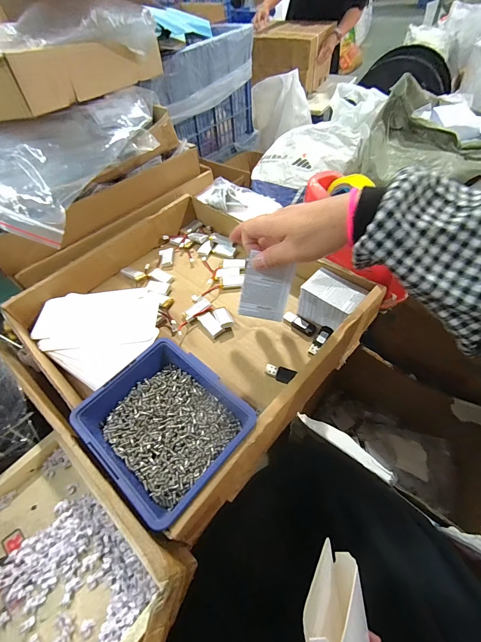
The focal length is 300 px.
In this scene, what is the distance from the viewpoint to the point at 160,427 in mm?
304

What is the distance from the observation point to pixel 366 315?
1.168 feet

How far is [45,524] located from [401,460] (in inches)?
33.48

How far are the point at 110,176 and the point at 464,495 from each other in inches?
40.45

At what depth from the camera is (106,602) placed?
242mm

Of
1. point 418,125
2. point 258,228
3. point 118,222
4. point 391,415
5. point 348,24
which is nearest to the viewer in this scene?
point 258,228

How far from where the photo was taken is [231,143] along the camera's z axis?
1.541m

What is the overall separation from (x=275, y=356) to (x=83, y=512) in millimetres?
255

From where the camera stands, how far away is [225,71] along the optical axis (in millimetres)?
1279

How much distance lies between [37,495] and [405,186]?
43.0cm

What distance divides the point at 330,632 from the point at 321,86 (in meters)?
2.479

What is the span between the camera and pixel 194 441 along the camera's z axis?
29.4 centimetres

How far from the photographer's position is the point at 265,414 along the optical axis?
0.282 meters

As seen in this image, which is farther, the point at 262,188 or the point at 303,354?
the point at 262,188

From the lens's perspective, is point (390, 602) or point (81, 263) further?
point (81, 263)

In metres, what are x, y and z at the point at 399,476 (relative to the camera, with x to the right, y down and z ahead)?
(0.442, 0.432, 0.832)

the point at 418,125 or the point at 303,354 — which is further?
the point at 418,125

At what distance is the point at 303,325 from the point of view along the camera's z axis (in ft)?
1.294

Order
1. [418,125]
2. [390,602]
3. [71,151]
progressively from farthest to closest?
[418,125], [71,151], [390,602]

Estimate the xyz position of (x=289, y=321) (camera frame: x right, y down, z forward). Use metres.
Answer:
(0.067, 0.001, 0.405)

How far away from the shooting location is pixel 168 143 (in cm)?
52.2

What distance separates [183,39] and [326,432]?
1.430 meters

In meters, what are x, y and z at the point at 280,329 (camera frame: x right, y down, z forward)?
(0.054, 0.012, 0.402)
